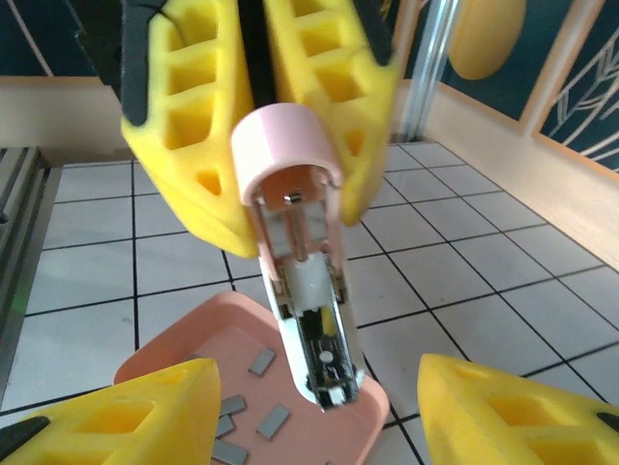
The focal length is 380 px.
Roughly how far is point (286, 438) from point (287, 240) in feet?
0.800

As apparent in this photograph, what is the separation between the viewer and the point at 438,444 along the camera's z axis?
8.0cm

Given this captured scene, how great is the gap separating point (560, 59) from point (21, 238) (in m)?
0.762

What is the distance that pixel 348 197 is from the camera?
0.086m

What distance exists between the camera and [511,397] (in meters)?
0.069

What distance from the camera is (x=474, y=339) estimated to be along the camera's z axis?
39.8 cm

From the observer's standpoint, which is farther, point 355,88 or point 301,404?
point 301,404

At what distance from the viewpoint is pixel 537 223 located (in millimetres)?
592

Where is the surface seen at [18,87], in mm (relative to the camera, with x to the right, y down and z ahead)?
(-435, -223, 566)

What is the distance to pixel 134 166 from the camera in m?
0.606

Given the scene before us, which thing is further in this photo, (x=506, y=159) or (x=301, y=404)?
(x=506, y=159)

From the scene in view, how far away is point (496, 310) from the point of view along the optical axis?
43.4 cm

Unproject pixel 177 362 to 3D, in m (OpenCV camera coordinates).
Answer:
(-0.116, 0.111, 0.335)

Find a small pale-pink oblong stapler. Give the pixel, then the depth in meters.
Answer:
(300, 291), 0.123 meters

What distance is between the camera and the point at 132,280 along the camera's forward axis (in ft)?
1.354

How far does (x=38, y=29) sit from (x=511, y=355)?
734mm

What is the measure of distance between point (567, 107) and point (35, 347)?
0.718 metres
